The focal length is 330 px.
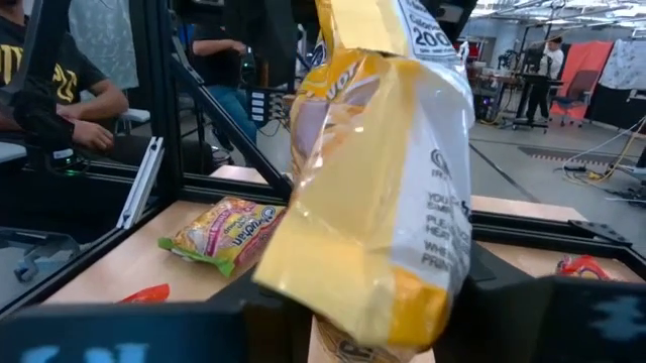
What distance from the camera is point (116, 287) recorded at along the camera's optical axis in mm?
349

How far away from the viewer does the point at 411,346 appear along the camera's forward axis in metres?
0.064

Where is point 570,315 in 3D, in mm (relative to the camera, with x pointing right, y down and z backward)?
(45, 24, -58)

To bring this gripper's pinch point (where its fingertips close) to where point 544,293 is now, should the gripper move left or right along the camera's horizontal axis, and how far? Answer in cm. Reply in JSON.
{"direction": "right", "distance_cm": 3.3}

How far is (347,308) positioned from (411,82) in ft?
0.177

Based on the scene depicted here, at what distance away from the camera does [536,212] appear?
60.2 centimetres

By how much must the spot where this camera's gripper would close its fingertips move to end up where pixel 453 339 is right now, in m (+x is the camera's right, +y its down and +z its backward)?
(0.022, 0.021, 0.029)

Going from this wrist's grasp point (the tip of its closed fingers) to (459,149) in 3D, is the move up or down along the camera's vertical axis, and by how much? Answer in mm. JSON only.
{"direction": "up", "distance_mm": 26}

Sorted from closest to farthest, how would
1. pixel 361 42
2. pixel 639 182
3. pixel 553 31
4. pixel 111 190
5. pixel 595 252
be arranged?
pixel 361 42, pixel 595 252, pixel 111 190, pixel 639 182, pixel 553 31

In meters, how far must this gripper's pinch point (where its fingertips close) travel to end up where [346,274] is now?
0.044

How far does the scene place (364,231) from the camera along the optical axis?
0.070 meters

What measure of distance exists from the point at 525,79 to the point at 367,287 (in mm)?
5470

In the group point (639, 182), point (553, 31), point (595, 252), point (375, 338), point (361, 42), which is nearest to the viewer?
point (375, 338)

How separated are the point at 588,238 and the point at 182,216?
24.64 inches

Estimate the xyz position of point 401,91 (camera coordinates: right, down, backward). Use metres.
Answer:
(0.019, -0.021, -0.078)

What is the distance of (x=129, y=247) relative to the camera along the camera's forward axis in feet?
1.372

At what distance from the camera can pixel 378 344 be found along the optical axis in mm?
63

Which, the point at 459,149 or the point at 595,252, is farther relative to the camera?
the point at 595,252

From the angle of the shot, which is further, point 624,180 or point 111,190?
point 624,180

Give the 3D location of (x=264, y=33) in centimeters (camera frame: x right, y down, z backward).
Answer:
(-3.1, -8.1, -17.9)

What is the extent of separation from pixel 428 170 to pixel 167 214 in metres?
0.510

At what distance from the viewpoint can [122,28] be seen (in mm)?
3153

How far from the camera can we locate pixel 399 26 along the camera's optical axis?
0.089 meters

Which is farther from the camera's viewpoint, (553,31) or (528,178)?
(553,31)

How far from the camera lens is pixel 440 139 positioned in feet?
0.257

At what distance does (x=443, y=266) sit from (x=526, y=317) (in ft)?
0.068

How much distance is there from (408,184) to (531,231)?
1.746ft
